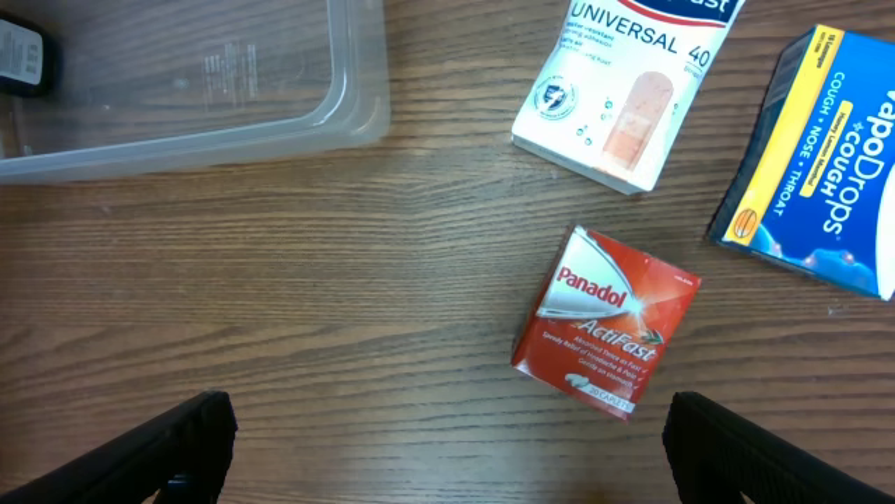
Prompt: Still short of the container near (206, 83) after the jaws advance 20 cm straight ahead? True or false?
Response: True.

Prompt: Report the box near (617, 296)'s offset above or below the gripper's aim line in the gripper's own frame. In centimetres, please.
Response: The up/down offset of the box near (617, 296) from the tool axis, in the tool frame, is 5.0 cm down.

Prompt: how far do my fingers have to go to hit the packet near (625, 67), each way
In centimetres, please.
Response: Roughly 8.8 cm to the right, 6.1 cm up and 16.6 cm forward.

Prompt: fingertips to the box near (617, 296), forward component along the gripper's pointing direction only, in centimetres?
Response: That'd be 13.7 cm.

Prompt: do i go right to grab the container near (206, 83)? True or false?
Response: False.

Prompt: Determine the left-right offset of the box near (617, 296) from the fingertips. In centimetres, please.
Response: Close to 9.1 cm to the right.

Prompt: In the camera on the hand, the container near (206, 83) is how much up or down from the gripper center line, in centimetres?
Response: 4.7 cm up relative to the gripper axis.

